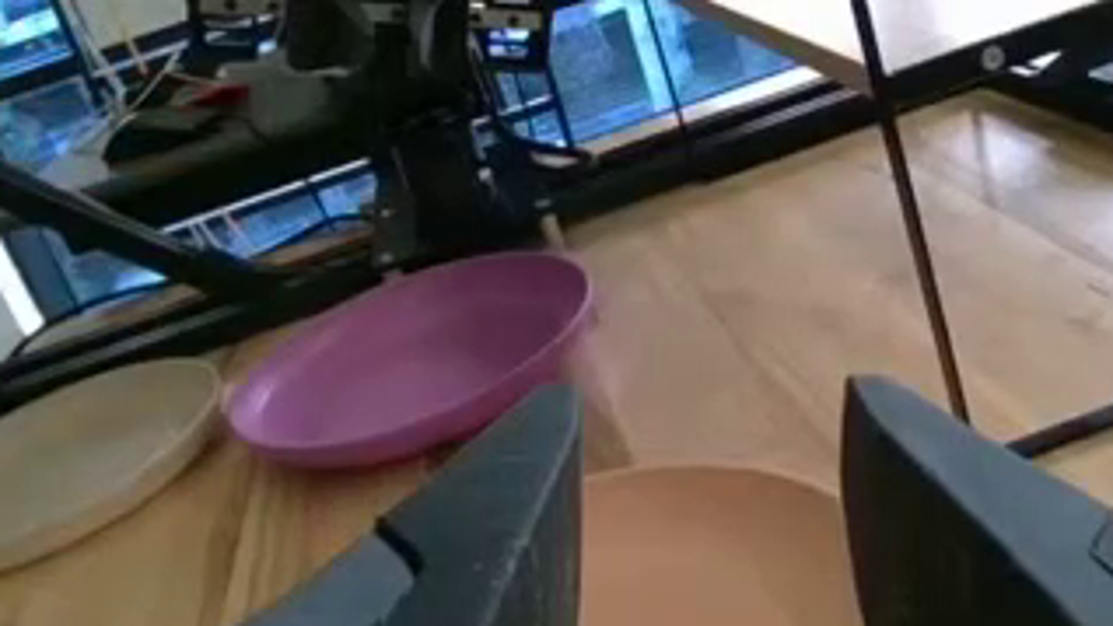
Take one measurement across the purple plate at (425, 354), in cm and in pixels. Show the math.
Physical size ~ 18.9 cm
Edges: (231, 425), (586, 306)
Apparent size = sqrt((586 - 231)**2 + (425 - 306)**2) = 374 px
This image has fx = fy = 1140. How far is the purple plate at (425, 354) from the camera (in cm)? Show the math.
Distance from the camera = focal length * physical size / apparent size = 1140 * 18.9 / 374 = 57.6 cm
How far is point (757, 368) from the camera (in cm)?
51.0
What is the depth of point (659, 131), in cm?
85.6
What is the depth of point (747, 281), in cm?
60.0
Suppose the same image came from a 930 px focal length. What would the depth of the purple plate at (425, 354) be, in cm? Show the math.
Distance from the camera = focal length * physical size / apparent size = 930 * 18.9 / 374 = 47.0 cm
